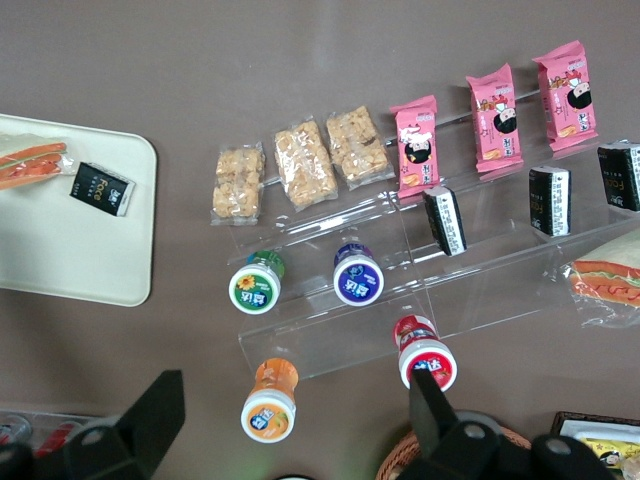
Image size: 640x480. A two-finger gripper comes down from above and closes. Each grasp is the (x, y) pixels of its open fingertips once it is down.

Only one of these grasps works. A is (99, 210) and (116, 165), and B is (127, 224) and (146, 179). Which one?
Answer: A

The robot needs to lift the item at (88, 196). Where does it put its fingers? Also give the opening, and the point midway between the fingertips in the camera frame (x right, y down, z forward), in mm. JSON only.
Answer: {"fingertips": [[97, 214], [114, 159]], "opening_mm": 87, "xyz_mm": [-322, -79, 565]}

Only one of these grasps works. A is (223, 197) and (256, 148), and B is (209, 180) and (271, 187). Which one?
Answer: B

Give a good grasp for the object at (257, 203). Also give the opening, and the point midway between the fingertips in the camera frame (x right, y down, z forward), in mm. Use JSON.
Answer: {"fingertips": [[210, 184], [270, 187]], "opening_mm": 85, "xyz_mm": [-118, -78, 543]}

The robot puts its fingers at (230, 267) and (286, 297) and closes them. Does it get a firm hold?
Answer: Yes

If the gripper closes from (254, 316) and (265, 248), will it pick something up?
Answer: Yes

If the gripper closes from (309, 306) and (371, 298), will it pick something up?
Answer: No

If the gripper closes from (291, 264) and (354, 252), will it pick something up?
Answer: No

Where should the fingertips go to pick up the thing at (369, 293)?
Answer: [[325, 280], [388, 267]]

